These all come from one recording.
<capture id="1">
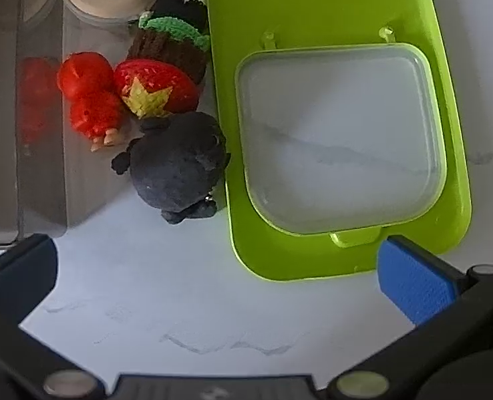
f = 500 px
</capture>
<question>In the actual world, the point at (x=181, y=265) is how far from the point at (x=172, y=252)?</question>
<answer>1.4 cm.</answer>
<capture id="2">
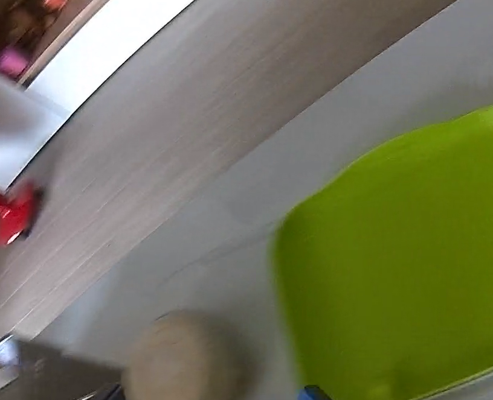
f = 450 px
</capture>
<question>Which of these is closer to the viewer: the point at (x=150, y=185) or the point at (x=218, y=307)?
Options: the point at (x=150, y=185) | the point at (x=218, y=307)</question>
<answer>the point at (x=218, y=307)</answer>
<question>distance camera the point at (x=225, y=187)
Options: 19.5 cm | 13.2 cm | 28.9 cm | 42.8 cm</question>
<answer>42.8 cm</answer>
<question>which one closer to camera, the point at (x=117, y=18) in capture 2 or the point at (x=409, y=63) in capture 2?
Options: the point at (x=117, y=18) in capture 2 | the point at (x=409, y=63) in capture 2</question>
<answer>the point at (x=409, y=63) in capture 2</answer>
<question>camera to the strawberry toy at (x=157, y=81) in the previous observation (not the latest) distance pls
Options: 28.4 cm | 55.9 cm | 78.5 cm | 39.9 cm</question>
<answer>39.9 cm</answer>
